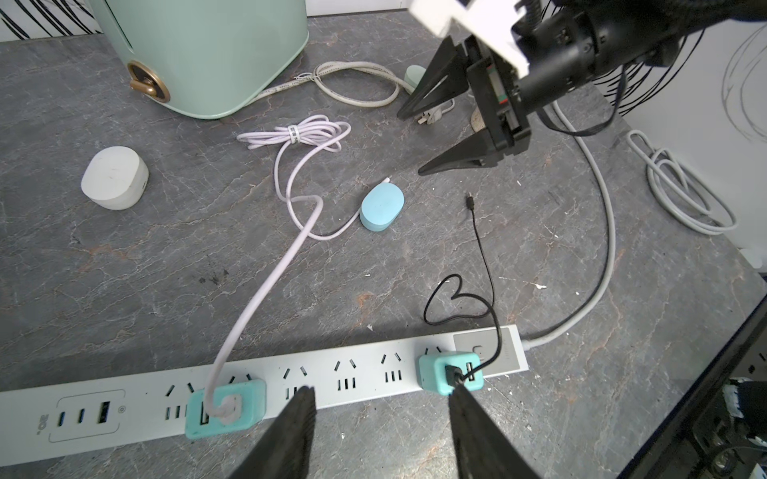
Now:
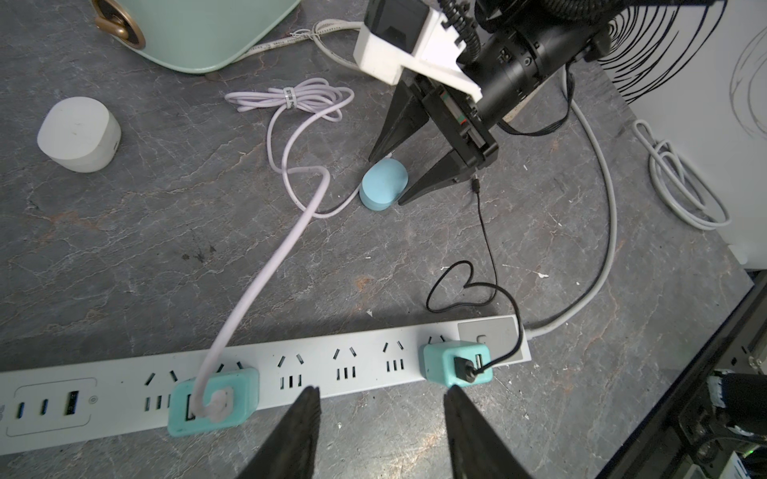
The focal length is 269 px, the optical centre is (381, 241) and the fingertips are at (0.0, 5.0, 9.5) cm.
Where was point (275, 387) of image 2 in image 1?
[281, 398]
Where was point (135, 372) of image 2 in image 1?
[157, 384]
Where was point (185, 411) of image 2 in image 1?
[200, 417]
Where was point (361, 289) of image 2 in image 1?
[362, 305]
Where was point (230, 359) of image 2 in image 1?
[240, 372]
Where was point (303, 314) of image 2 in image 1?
[307, 330]
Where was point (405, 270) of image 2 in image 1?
[403, 286]
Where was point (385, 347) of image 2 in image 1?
[383, 358]
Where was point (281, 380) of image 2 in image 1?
[286, 391]
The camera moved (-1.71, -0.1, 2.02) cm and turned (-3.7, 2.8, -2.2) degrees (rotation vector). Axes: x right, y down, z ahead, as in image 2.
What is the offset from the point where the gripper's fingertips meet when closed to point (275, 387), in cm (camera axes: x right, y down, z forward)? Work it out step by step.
In image 1: (281, 398)
Lens distortion: small, but non-square pixels can throw off triangulation
Depth by eye: about 20.1 cm
Right of the camera: about -7.9 cm
Down from the camera: about 10.3 cm
From the fingertips = (right, down, depth) - fingertips = (-7.9, 10.3, 20.1) - (0.0, 5.0, 9.5) = (-7.9, 5.3, 10.6) cm
Between the fingers? no
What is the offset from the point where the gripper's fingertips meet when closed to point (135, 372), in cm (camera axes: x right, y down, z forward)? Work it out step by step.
In image 1: (157, 384)
Lens distortion: small, but non-square pixels can throw off triangulation
Depth by eye: about 18.1 cm
Right of the camera: about -16.7 cm
Down from the camera: about 8.3 cm
From the fingertips = (right, down, depth) - fingertips = (-16.7, 8.3, 18.1) - (0.0, 5.0, 9.5) = (-16.7, 3.3, 8.6) cm
Between the fingers? no
